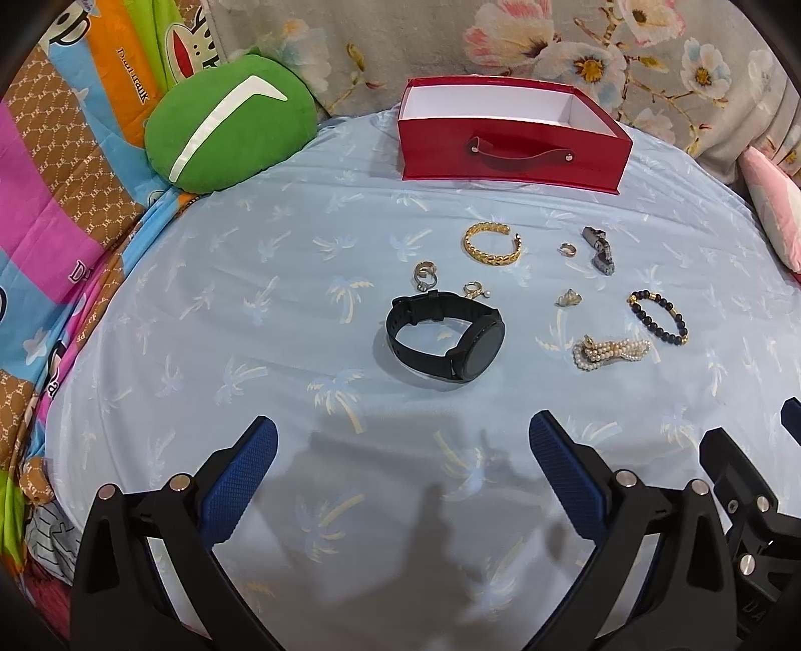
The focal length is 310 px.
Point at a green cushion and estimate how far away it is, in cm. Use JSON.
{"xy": [265, 129], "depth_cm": 45.7}
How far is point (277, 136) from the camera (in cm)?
47.9
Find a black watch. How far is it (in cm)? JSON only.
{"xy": [476, 349], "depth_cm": 18.3}
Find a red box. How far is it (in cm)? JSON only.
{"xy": [460, 127], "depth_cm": 31.9}
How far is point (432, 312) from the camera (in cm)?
23.2
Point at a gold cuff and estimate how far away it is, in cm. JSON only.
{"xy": [499, 261], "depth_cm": 27.1}
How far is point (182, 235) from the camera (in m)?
0.390
